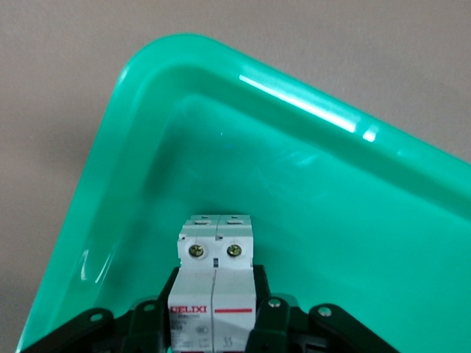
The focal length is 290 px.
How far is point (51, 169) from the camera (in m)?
0.173
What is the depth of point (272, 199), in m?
0.173
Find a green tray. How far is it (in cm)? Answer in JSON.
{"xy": [358, 207], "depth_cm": 17.3}
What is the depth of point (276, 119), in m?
0.158
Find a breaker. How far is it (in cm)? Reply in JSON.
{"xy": [213, 297], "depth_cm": 11.6}
